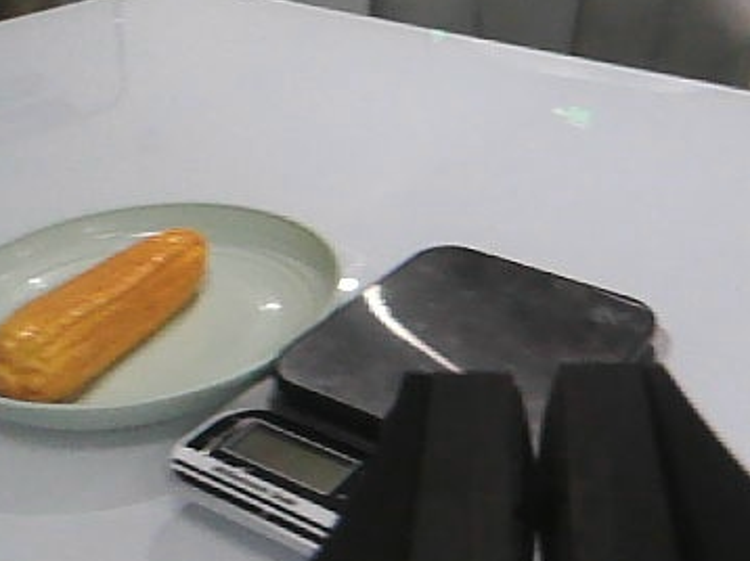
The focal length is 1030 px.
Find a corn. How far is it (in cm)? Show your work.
Position in the image: (63, 338)
Edge pixels: (71, 281), (129, 353)
Apparent span = √((129 - 71)² + (353 - 281)²) = 92 px
Actual span ≈ 4.3 cm
Depth = focal length · actual span / apparent span = 1030 · 4.3 / 92 = 48.1 cm
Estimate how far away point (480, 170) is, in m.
0.74
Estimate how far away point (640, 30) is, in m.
1.23
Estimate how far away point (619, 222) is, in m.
0.67
